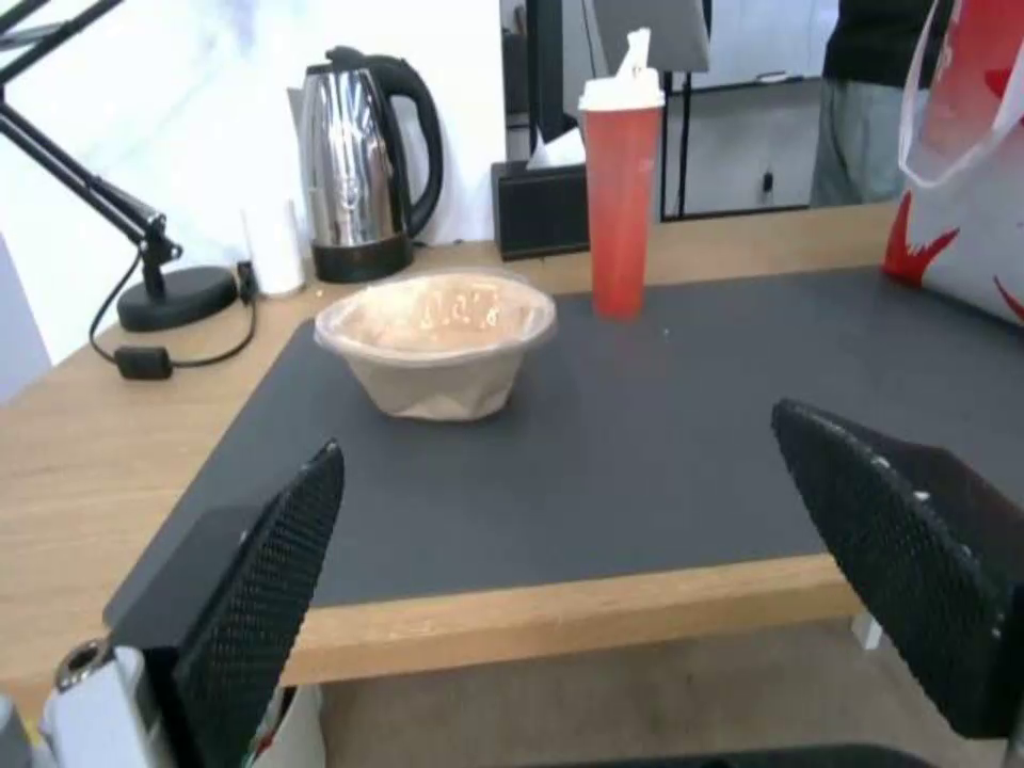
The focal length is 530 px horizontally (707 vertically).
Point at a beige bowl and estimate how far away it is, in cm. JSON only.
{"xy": [435, 361], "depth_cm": 38.4}
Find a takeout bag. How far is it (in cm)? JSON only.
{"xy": [958, 227], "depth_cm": 52.8}
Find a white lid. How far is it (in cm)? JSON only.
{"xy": [635, 89], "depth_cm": 51.3}
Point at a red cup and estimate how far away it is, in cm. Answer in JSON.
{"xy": [620, 134], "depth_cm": 52.1}
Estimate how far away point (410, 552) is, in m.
0.34
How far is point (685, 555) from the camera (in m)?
0.32
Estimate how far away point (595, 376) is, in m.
0.50
